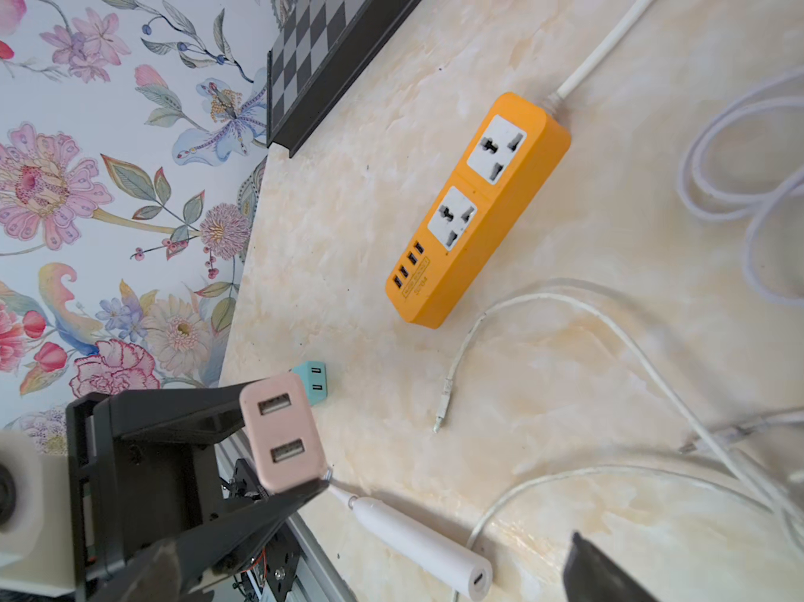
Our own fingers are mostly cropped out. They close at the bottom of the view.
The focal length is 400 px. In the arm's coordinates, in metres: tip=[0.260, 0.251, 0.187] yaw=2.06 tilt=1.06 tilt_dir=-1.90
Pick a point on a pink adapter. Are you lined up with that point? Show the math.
Pink adapter: at (282, 432)
Going straight down, the gripper lands at: (640, 503)
Gap right in the image ≈ -0.058 m
Gap up in the image ≈ 0.031 m
Image right, in the arm's axes = (cos(yaw), sin(yaw)) = (cos(2.06), sin(2.06)) = (-0.470, 0.883)
Image up, in the arm's axes = (-sin(yaw), cos(yaw)) = (-0.883, -0.470)
Move = gap right × image right + gap up × image up = -0.058 × (-0.470, 0.883) + 0.031 × (-0.883, -0.470) = (0.000, -0.066) m
New position = tip + move = (0.260, 0.251) + (0.000, -0.066) = (0.260, 0.185) m
Length of the move = √(0.000² + (-0.066)²) = 0.066 m
Lined up (within 0.02 m)? 0.066 ≥ 0.02, so no
